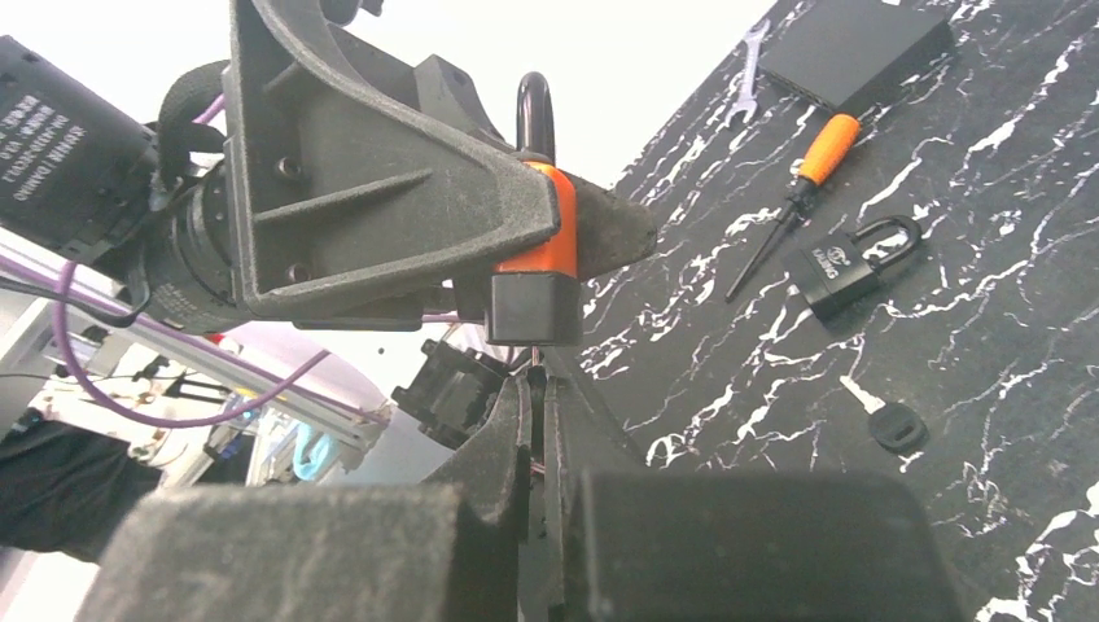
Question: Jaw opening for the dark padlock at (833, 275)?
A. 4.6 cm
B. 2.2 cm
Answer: A

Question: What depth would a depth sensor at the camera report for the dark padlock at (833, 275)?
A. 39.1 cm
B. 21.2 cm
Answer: A

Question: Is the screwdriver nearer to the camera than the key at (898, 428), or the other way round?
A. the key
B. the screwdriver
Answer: A

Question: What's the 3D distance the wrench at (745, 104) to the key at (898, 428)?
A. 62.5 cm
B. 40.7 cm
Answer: B

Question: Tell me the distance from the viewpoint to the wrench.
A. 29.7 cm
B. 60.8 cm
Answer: B

